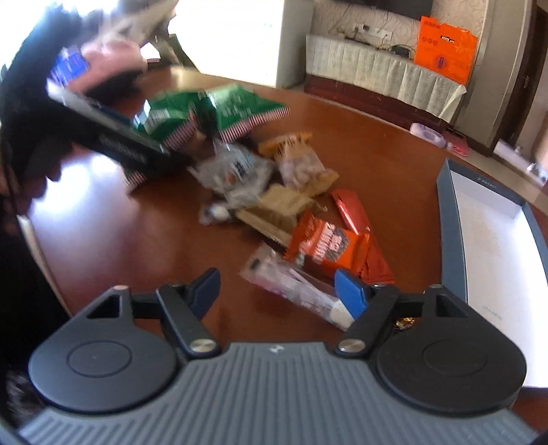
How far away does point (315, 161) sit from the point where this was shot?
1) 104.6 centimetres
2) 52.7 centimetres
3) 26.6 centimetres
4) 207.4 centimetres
3
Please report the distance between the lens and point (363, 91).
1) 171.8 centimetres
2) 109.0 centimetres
1
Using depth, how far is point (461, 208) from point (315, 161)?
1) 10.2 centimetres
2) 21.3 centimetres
2
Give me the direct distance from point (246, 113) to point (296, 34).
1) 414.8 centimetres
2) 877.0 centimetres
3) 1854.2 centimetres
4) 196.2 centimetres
4
